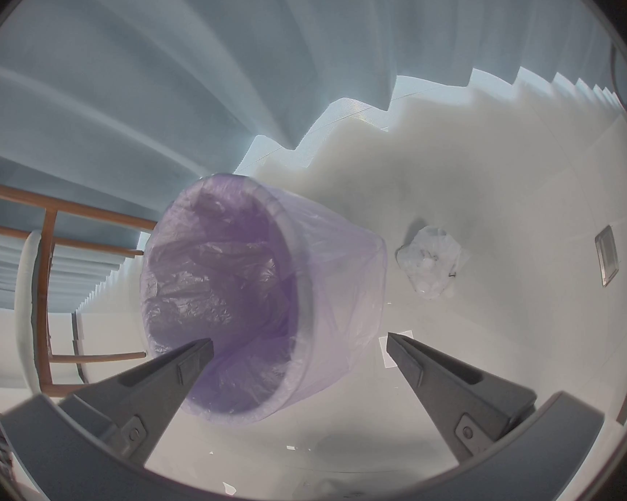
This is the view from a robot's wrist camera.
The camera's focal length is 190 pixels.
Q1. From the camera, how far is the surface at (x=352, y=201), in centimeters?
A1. I'd estimate 36.4 cm.

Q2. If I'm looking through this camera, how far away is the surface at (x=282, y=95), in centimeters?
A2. About 27.5 cm.

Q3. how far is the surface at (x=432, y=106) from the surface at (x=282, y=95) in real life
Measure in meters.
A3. Close to 0.345 m.

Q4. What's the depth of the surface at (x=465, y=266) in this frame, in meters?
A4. It's roughly 0.274 m from the lens.

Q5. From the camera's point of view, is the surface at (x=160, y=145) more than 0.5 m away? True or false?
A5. false

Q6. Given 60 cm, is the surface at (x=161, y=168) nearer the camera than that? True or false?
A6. true

